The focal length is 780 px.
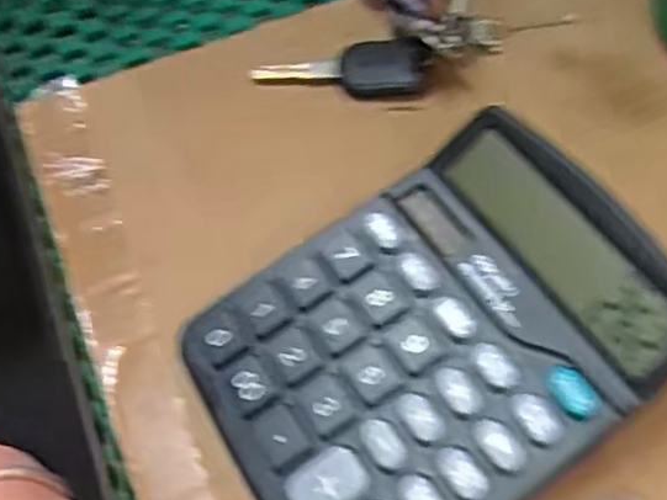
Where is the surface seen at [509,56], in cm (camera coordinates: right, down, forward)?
(8.1, -8.9, 35.0)

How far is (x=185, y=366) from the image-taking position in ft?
0.90

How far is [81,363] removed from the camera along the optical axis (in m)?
0.30

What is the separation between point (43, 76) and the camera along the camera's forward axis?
0.39 m

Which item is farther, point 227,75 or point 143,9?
point 143,9

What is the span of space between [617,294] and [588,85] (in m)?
0.13

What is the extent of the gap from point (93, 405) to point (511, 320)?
0.494 feet

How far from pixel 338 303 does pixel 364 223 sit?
0.103 ft

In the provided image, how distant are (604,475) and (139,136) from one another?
0.25 metres

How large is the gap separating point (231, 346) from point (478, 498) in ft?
0.32

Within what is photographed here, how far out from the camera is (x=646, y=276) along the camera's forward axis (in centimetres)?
23.6

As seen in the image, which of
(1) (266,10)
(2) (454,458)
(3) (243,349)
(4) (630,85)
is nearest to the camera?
(2) (454,458)

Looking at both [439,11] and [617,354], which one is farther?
[439,11]

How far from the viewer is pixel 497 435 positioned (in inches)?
9.12

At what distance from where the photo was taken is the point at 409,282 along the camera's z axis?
0.870ft

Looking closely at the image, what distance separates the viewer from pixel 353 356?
0.26 meters

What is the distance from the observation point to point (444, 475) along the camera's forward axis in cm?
22.9

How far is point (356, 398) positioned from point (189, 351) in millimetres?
61

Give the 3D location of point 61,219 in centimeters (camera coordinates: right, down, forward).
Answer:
(-11.1, -1.2, 33.9)

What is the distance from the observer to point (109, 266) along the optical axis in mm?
340

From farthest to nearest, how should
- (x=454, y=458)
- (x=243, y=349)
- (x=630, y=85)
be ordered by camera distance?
(x=630, y=85) > (x=243, y=349) > (x=454, y=458)

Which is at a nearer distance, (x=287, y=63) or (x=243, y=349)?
(x=243, y=349)

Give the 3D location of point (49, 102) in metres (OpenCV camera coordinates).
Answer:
(-0.126, -0.066, 0.372)
